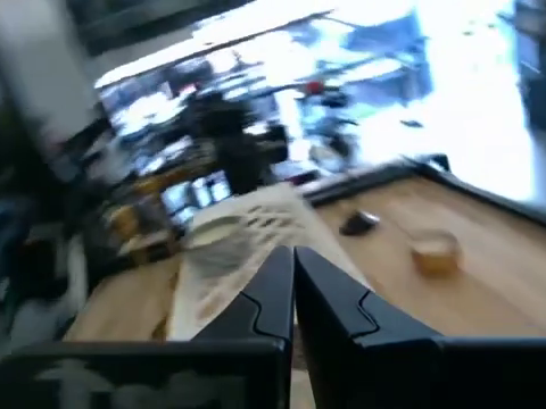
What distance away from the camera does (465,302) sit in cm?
41.7

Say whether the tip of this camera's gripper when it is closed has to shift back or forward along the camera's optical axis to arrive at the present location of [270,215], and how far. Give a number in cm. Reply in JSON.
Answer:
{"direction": "forward", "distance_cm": 29.5}

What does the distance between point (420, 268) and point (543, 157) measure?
2883mm

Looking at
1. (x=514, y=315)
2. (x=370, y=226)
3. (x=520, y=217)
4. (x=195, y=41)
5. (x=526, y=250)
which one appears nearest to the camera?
(x=514, y=315)

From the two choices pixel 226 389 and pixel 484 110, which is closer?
pixel 226 389

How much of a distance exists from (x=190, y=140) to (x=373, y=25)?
3.72m

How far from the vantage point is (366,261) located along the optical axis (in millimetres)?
551

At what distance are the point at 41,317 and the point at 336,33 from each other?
12.271 ft

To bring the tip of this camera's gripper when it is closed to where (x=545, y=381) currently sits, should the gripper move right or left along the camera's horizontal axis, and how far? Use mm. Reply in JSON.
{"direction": "right", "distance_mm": 19}

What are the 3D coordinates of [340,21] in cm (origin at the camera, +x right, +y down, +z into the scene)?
(67.0, -182.2, 369.6)

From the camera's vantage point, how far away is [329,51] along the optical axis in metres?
3.75

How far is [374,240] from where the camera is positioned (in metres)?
0.60

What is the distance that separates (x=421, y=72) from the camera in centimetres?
392.6

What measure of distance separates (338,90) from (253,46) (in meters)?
0.98

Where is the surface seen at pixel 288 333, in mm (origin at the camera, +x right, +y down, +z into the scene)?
(2, 21, 61)

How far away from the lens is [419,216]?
63.2cm

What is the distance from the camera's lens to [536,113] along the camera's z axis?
3.22 meters

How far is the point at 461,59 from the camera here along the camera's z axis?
376.6 centimetres

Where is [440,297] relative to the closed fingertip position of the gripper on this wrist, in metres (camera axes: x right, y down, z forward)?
(0.187, 0.089, 0.327)

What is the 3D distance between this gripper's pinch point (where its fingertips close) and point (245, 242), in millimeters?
214

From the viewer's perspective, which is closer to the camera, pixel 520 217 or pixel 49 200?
pixel 520 217

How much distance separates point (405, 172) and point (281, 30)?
125.27 inches

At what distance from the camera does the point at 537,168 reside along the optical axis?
2.58 metres

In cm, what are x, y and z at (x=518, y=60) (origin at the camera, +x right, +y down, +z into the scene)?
(218.8, -128.5, 334.6)

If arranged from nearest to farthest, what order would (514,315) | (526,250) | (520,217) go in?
(514,315) < (526,250) < (520,217)

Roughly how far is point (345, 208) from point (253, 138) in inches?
10.12
